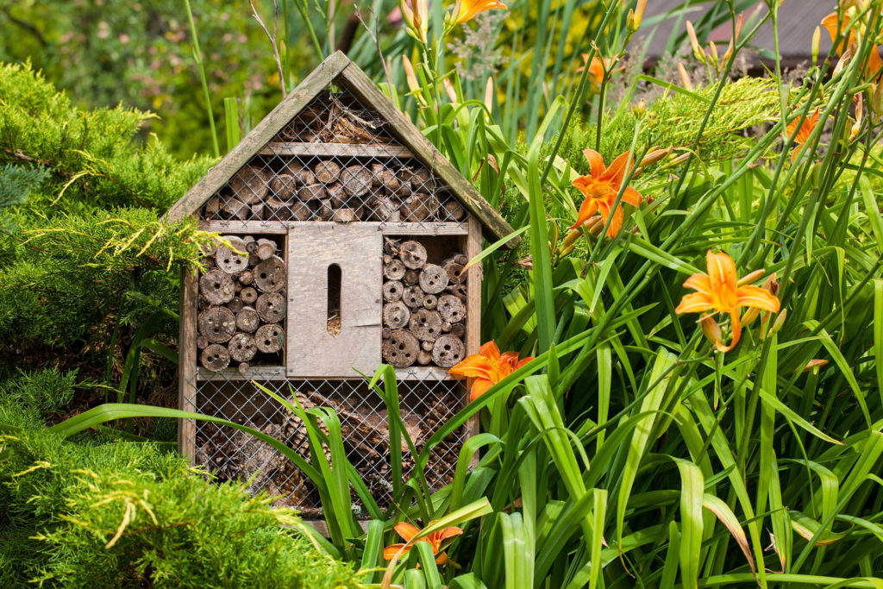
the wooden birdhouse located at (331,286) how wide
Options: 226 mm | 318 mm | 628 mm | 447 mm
318 mm
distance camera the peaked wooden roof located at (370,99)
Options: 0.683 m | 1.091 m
1.091 m
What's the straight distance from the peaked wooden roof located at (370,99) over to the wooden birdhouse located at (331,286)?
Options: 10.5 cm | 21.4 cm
21.4 cm
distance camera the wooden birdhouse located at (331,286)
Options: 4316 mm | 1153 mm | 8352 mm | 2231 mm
1153 mm
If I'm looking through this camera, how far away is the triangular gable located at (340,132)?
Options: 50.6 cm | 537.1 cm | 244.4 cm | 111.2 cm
111.2 cm
